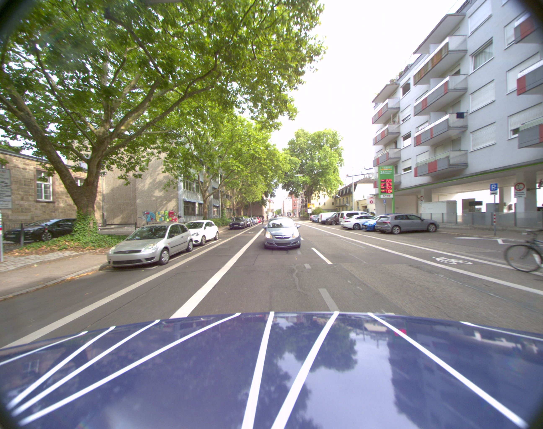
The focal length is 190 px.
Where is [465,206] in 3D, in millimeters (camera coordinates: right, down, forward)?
(15730, -858, 15542)

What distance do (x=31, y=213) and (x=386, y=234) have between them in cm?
3241

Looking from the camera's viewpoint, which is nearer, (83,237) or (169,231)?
(169,231)

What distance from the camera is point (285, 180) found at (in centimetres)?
5599

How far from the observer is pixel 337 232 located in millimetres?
17271

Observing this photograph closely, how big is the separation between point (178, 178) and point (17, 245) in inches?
572

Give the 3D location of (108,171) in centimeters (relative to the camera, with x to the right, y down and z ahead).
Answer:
(-1299, -359, 1506)

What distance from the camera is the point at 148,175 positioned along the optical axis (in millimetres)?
26314

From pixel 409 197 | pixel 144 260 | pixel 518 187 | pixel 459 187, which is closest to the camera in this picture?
pixel 144 260

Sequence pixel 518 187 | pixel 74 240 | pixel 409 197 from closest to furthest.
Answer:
pixel 74 240
pixel 518 187
pixel 409 197

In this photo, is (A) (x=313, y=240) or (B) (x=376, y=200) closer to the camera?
(A) (x=313, y=240)

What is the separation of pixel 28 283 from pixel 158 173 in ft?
80.6

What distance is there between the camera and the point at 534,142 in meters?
9.47

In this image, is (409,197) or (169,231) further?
(409,197)

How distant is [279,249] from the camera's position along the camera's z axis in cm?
911

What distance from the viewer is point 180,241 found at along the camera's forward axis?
8.13 meters

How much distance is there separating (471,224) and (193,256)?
63.2 feet

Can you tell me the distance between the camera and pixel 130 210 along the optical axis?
26.4 m

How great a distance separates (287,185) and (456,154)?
43.8 metres

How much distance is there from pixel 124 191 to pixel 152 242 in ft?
84.7

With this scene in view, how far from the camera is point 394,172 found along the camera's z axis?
23038 mm

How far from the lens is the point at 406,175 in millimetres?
20858

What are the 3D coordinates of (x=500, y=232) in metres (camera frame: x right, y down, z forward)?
(14.66, 0.99, 12.25)
